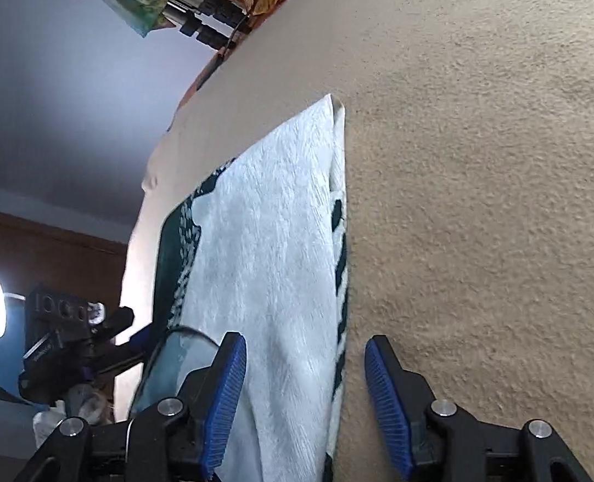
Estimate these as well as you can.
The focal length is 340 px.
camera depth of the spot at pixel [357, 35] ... 17 cm.
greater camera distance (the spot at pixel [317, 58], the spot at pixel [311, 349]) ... The spot at pixel [317, 58].
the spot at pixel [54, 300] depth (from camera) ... 20 cm.
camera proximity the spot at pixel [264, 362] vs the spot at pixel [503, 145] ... The spot at pixel [503, 145].
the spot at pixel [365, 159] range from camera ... 14 cm.
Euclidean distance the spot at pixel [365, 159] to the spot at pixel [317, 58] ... 10 cm.
